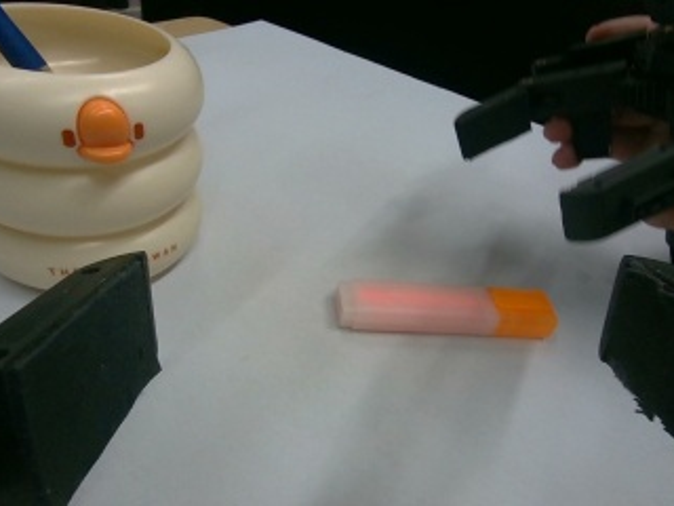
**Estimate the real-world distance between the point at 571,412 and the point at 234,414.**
Straight line: 0.154 m.

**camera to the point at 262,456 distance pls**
The point at 262,456 sits about 0.168 m away.

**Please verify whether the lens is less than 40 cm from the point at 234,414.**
Yep.

